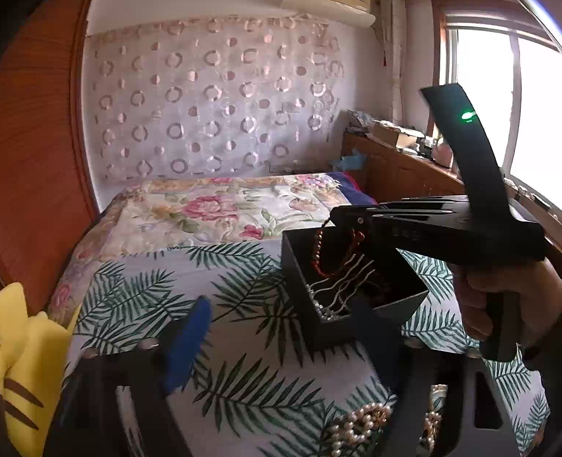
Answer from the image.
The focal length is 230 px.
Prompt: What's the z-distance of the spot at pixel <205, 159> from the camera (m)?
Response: Roughly 1.87m.

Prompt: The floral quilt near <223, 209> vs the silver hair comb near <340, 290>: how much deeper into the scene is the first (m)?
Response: 0.78m more distance.

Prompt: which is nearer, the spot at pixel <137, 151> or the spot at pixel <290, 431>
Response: That would be the spot at pixel <290, 431>.

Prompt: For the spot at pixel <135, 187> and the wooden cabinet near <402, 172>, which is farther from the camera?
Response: The wooden cabinet near <402, 172> sits farther back.

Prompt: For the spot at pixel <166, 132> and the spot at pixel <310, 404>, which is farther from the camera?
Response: The spot at pixel <166, 132>, it's more distant.

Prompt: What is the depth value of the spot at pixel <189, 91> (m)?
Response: It's about 1.51m away.

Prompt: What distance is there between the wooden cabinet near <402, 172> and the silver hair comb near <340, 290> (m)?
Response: My estimate is 1.58m.

